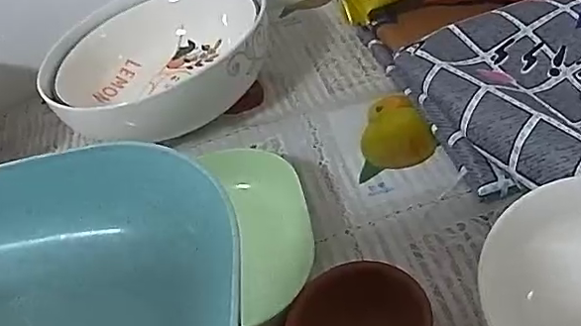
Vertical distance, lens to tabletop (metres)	0.283
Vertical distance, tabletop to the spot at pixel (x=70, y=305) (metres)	0.161
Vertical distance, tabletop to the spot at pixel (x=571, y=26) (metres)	0.047
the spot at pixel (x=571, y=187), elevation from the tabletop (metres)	0.057
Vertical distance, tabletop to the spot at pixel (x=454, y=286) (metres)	0.000
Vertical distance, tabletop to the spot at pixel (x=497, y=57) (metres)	0.039
